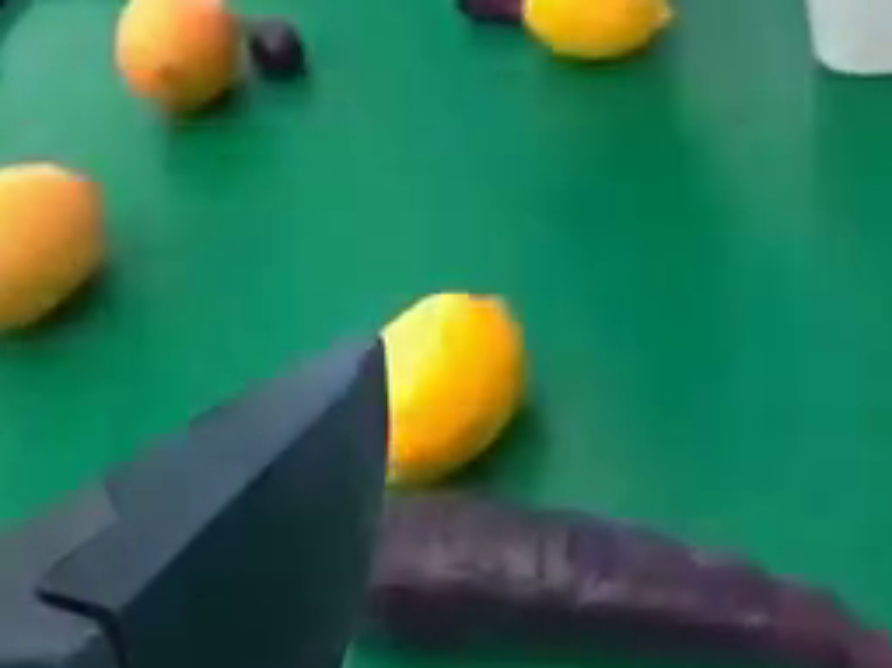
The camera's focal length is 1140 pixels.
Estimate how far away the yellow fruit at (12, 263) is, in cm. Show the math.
Physical size ≈ 6.3 cm
Edges: (12, 169), (12, 330)
Apparent size = 330 - 169 = 161 px
Depth = focal length · physical size / apparent size = 1140 · 6.3 / 161 = 44.6 cm
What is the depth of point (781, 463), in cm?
35.7
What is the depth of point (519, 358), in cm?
37.1
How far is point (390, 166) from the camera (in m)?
0.506
